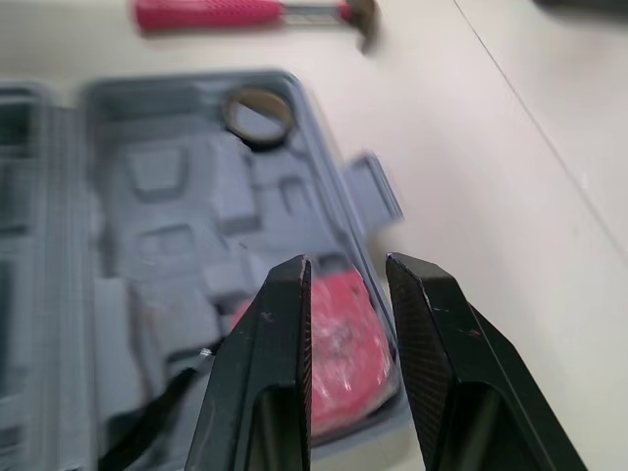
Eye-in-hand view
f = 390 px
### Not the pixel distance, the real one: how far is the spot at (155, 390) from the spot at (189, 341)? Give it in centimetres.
2.1 cm.

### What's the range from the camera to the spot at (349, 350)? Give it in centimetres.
15.1 cm.

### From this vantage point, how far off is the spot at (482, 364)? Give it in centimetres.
6.1 cm.

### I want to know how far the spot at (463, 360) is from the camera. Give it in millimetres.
61 mm.

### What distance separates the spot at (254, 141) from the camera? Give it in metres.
0.206 m.

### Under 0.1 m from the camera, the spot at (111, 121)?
Nope.

